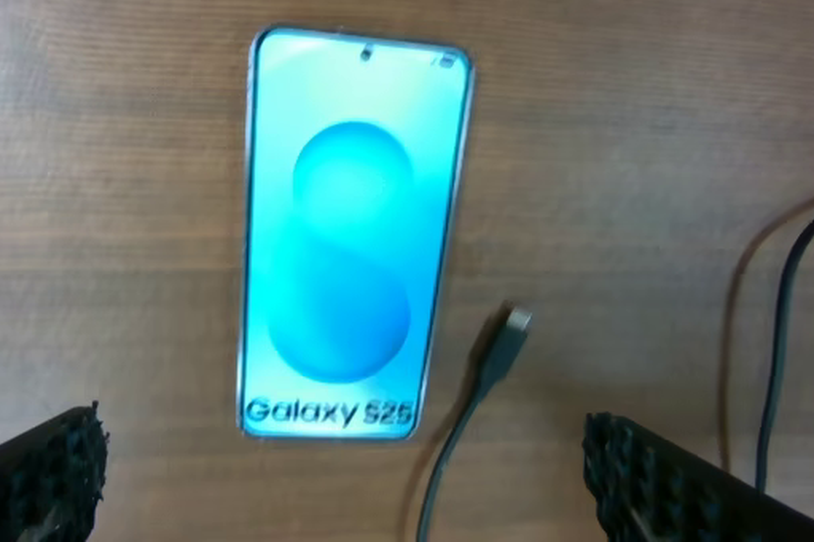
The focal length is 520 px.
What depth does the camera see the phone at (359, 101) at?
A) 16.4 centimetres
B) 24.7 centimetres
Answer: A) 16.4 centimetres
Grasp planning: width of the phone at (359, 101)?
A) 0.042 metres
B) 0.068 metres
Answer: B) 0.068 metres
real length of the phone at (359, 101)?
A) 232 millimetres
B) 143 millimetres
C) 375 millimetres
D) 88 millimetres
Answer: B) 143 millimetres
